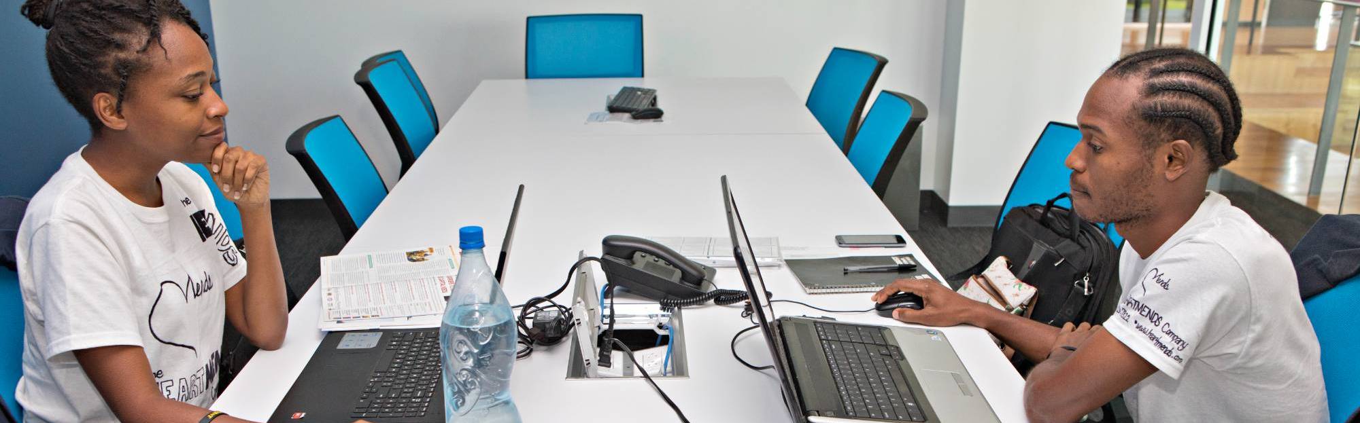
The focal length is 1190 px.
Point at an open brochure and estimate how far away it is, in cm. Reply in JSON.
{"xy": [386, 288], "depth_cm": 219.8}
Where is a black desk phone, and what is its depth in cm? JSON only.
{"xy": [653, 269], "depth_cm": 218.2}
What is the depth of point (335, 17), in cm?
482.0
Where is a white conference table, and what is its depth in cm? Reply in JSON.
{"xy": [672, 99], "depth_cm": 405.4}
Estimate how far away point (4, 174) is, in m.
3.323
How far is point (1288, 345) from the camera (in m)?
1.821
